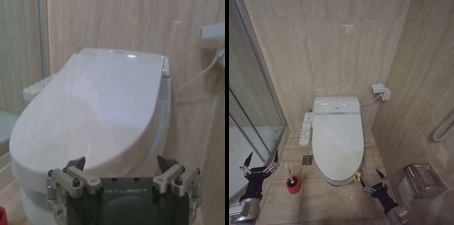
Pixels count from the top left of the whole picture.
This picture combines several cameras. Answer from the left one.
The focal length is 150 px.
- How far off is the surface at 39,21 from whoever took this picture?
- The camera is 98.5 cm from the surface at 39,21.
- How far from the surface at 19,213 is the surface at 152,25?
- It comes to 90.1 cm.
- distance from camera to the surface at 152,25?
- Approximately 77.3 cm.
